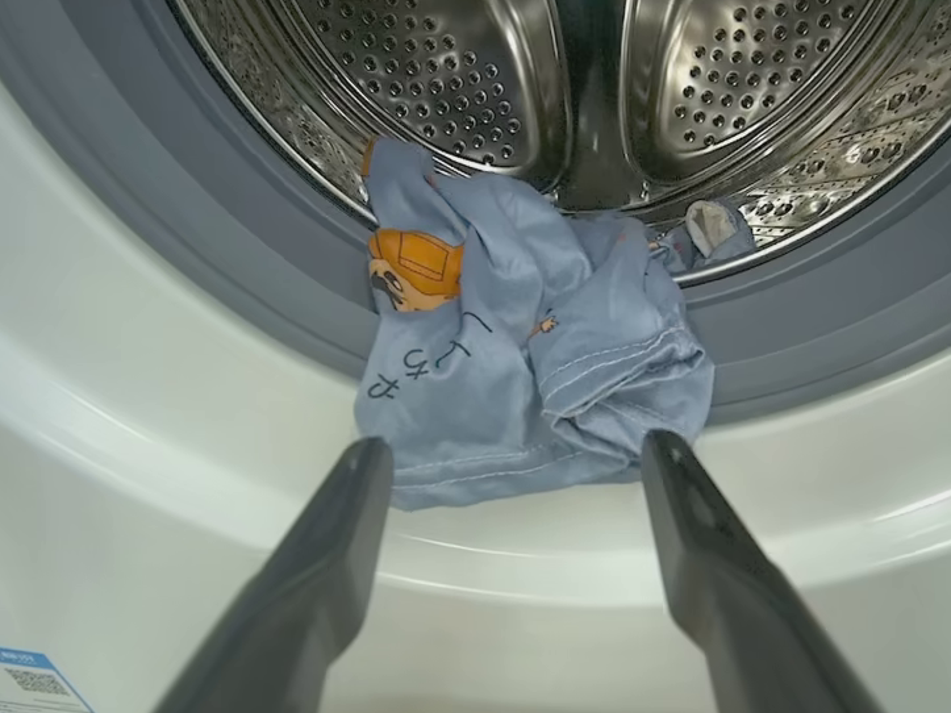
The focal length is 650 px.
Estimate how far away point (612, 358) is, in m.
0.193
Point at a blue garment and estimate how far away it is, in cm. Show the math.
Location: (521, 382)
Endpoints: (379, 323), (693, 338)
Apparent span = sqrt((693 - 379)^2 + (338 - 323)^2) = 314 px
Physical span: about 9.5 cm
Distance = focal length * physical span / apparent span = 650 * 9.5 / 314 = 19.7 cm
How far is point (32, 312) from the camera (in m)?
0.188
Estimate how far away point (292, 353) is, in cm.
19.8
